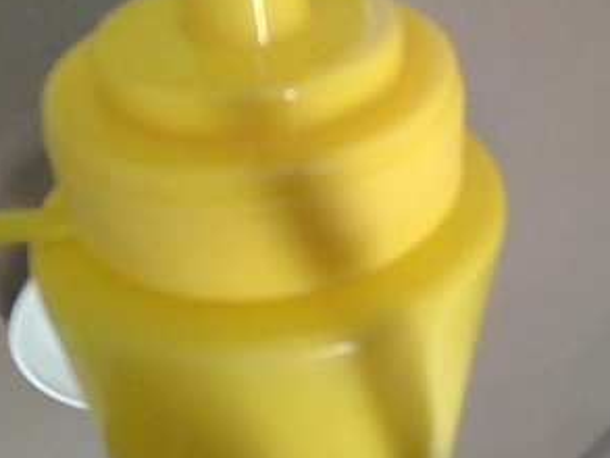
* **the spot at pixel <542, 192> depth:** 44.9 centimeters
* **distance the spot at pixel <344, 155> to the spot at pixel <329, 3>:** 1.6 centimeters
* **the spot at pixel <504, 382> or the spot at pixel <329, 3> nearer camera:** the spot at pixel <329, 3>
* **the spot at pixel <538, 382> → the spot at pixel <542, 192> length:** 35.2 centimeters
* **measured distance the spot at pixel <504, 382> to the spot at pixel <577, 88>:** 40.4 centimeters
